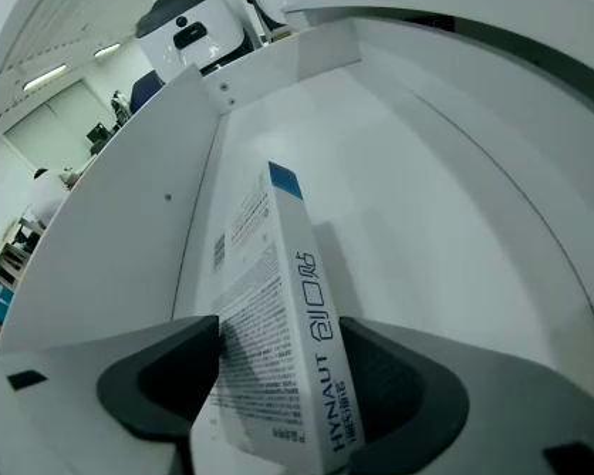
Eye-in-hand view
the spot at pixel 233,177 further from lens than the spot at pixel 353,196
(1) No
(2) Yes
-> (2) Yes
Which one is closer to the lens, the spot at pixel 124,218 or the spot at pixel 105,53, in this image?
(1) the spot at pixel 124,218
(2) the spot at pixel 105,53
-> (1) the spot at pixel 124,218
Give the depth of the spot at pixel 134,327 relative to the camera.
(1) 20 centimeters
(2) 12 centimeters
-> (2) 12 centimeters
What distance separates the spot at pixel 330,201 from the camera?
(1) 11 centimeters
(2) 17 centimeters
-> (2) 17 centimeters
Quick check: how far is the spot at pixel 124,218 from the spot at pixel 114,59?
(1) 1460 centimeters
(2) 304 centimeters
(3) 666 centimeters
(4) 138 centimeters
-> (3) 666 centimeters
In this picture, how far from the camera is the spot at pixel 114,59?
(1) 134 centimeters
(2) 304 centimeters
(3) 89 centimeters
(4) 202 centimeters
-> (2) 304 centimeters
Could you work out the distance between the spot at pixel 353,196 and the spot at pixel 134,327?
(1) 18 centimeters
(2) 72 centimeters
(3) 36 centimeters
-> (1) 18 centimeters
